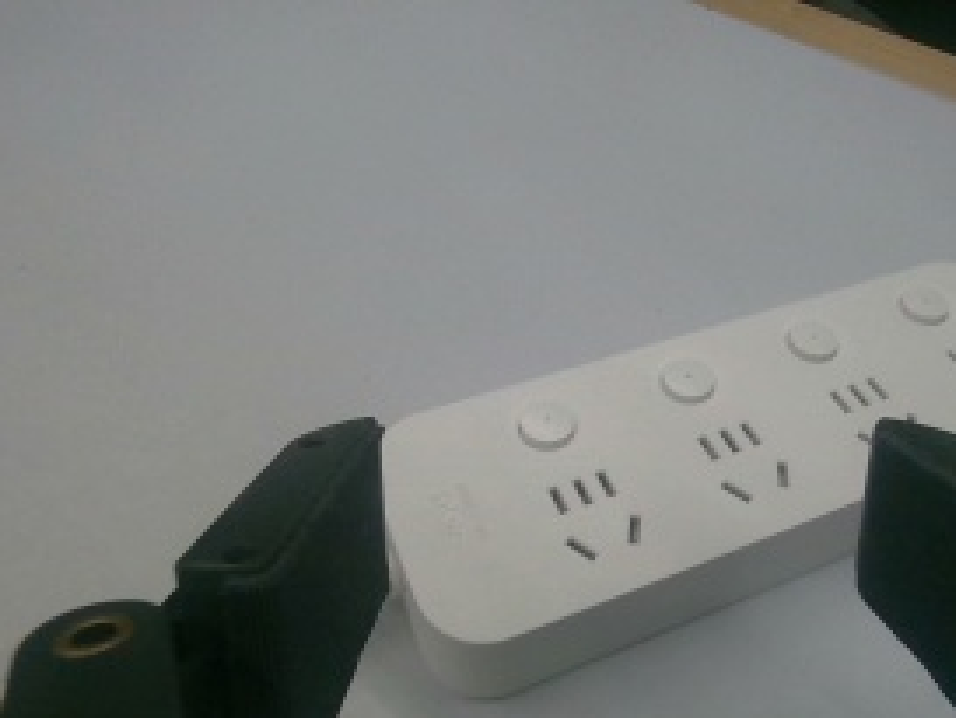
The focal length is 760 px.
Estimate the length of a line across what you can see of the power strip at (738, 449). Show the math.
Actual size: about 7.0 cm
Edges: (700, 335), (781, 578)
Apparent size = sqrt((781 - 700)^2 + (578 - 335)^2) = 256 px
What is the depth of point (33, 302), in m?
0.27
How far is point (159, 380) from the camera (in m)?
0.24
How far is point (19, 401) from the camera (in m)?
0.24
